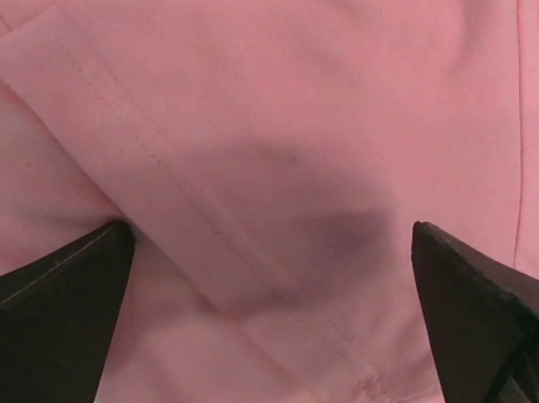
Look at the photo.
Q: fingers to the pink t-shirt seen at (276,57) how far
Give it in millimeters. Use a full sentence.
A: Measured from the fingertips, the pink t-shirt seen at (276,57) is 53 millimeters away.
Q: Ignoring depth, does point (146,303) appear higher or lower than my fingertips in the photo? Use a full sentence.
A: Point (146,303) is lower in the photo.
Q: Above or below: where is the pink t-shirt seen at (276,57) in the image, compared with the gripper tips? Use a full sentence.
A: The pink t-shirt seen at (276,57) appears above the gripper tips in the image.
